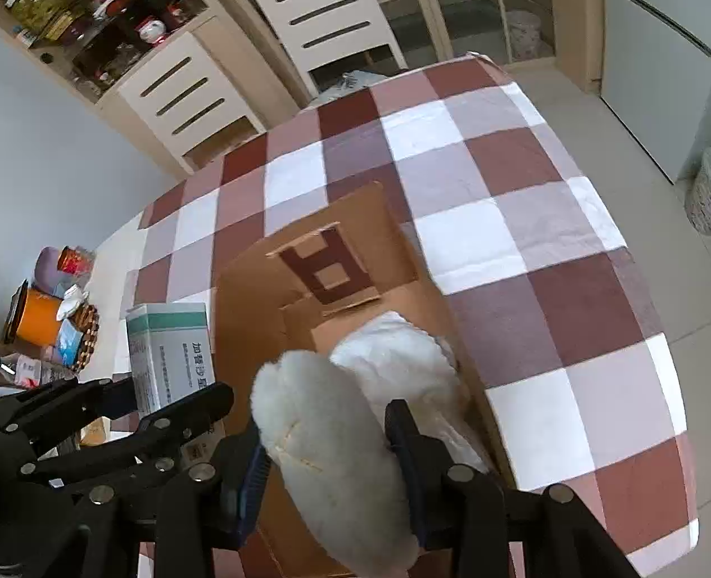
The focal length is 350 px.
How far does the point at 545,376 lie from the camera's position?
26.0cm

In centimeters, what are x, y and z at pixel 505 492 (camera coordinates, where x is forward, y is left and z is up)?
(7.2, -4.0, -5.2)

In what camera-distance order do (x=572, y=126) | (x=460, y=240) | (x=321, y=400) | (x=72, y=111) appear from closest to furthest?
(x=321, y=400), (x=460, y=240), (x=72, y=111), (x=572, y=126)

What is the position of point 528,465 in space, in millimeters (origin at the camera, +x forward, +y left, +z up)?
(240, -150, -148)

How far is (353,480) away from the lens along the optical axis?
8.4 centimetres

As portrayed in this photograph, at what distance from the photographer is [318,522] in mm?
82

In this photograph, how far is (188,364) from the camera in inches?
6.98

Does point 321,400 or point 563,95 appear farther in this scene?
point 563,95

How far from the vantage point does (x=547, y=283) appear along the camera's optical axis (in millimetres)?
283

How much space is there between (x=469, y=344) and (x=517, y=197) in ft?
0.527

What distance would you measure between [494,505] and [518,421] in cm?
23.6

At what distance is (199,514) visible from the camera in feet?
0.194

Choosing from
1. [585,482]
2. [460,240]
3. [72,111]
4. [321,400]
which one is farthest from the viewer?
[72,111]

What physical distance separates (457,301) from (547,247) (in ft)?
0.344

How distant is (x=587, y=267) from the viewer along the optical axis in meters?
0.266

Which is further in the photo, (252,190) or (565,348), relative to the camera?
(252,190)

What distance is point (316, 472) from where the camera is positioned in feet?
0.277

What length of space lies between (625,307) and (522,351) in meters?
0.108

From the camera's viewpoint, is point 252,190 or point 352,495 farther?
point 252,190

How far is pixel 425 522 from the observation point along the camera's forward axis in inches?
2.51

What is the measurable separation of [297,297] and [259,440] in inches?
8.66

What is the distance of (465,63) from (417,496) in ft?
1.769

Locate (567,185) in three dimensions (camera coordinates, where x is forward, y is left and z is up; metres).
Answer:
(0.296, -0.219, 0.108)
